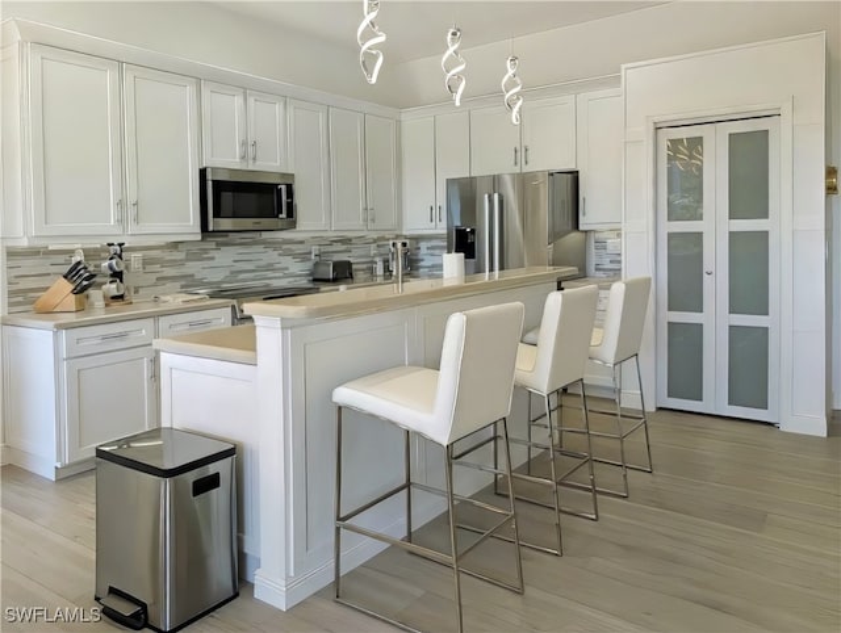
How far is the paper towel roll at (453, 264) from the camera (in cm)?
346.1
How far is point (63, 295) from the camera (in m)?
3.848
